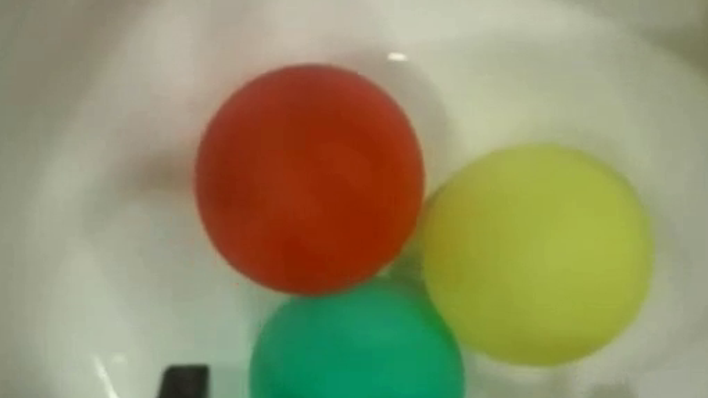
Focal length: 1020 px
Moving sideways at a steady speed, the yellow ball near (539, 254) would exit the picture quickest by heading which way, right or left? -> right
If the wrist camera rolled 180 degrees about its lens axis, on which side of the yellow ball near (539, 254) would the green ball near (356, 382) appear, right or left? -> right
